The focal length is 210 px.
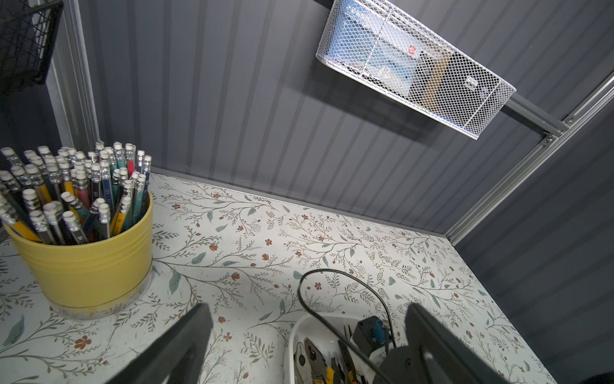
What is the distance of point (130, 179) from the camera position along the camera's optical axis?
0.786 ft

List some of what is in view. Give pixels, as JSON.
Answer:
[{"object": "black cable", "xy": [308, 309]}]

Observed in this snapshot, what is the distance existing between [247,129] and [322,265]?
1.181 ft

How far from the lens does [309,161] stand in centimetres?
61.5

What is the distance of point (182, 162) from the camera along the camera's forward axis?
56.5 cm

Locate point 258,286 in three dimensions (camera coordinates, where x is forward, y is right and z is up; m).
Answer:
(0.411, -0.091, -0.169)

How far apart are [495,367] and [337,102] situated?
2.202 feet

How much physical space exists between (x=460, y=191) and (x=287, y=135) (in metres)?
0.639

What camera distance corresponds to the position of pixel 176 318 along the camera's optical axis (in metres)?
0.325

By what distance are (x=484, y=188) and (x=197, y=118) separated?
3.088 ft

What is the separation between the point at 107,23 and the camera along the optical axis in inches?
15.23

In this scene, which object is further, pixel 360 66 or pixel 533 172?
pixel 533 172

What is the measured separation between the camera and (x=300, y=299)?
419 mm

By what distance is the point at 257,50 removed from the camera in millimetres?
445

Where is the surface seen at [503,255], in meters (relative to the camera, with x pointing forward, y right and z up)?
(0.720, 0.660, -0.199)

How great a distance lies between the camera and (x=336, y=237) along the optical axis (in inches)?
23.51

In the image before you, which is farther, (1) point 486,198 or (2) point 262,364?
(1) point 486,198

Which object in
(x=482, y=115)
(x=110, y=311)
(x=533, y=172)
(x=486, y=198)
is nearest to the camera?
(x=110, y=311)
